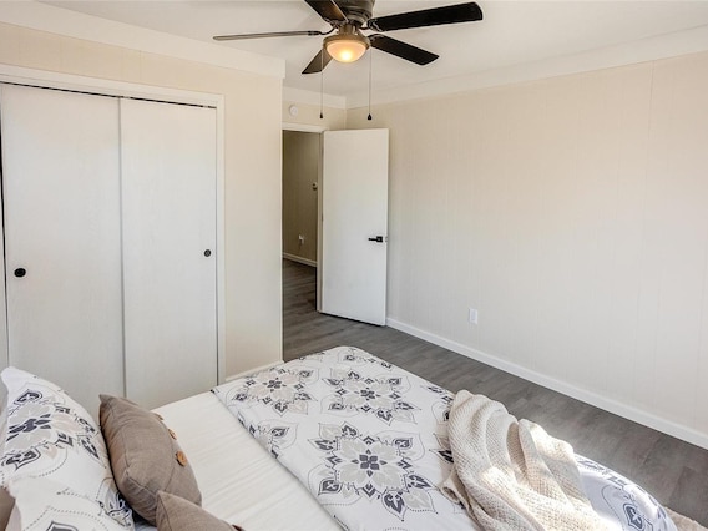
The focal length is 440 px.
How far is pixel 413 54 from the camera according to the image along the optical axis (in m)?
2.43

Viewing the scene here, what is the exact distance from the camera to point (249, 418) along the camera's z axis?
5.85 ft

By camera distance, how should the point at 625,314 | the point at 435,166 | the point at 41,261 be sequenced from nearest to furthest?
the point at 41,261 → the point at 625,314 → the point at 435,166

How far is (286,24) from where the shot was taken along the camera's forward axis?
254 cm

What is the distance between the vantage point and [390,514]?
51.1 inches

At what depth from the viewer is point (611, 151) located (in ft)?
9.77

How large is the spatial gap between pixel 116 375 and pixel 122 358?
11 centimetres

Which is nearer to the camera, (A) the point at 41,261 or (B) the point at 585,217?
(A) the point at 41,261

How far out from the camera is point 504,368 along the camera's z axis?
3.72 meters

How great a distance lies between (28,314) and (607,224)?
11.9 feet

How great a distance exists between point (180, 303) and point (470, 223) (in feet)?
8.01

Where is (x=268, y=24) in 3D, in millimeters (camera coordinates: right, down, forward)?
(-492, -1387, 2532)

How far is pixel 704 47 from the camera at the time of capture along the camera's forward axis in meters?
2.57

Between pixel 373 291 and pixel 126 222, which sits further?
pixel 373 291

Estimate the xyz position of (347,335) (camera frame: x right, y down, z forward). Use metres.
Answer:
(-0.07, 0.70, 4.41)

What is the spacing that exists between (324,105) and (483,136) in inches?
71.0

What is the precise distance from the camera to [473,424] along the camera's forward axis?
1.67 metres

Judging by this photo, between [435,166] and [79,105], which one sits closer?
[79,105]

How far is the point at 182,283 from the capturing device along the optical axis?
297cm

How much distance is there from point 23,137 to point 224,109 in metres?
1.20

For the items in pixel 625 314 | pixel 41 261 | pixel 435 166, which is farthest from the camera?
pixel 435 166

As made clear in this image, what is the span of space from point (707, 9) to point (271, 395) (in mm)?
2915

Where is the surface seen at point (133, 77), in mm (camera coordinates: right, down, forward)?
(-1321, -1126, 2615)
